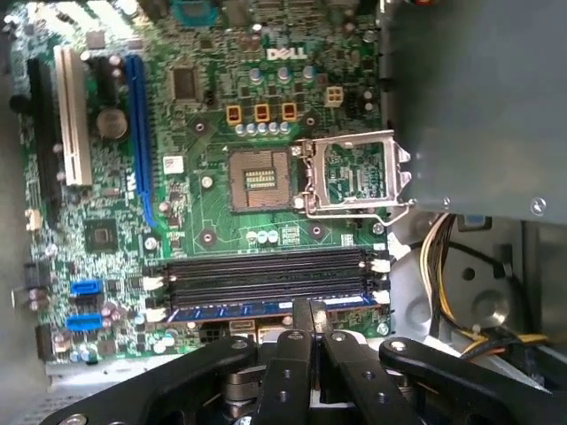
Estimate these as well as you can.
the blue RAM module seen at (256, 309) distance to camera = 22.8 centimetres
